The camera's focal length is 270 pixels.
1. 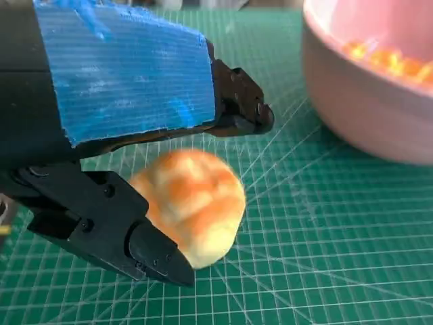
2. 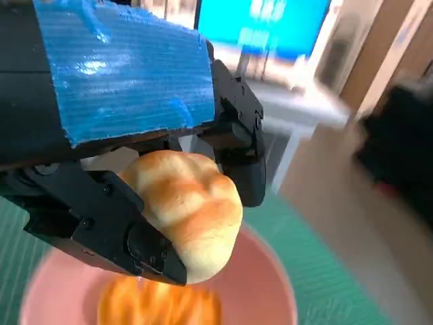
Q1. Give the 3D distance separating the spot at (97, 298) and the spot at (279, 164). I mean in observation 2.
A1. 0.891m

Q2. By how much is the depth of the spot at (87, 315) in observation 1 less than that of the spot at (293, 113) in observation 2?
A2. 0.823m

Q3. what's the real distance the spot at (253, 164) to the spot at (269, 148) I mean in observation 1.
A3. 0.023m

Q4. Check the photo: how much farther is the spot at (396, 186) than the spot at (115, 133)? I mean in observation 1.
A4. 0.150m

